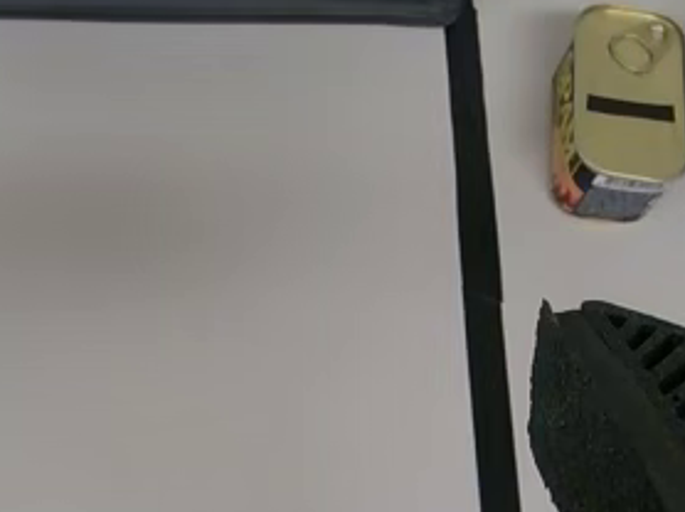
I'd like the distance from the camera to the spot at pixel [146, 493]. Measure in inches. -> From the viewpoint of this photo, the spot at pixel [146, 493] is 16.6 in away.
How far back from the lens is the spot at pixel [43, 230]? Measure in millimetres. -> The camera sees the spot at pixel [43, 230] at a depth of 472 mm.
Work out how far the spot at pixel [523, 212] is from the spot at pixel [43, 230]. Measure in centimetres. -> Going straight from the spot at pixel [523, 212] to the spot at pixel [43, 230] covers 24.2 cm.
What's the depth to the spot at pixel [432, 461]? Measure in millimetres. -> From the lens, the spot at pixel [432, 461] is about 439 mm away.
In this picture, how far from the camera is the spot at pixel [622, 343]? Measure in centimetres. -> From where the picture was taken, the spot at pixel [622, 343] is about 10.4 cm away.
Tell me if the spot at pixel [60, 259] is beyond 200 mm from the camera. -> Yes
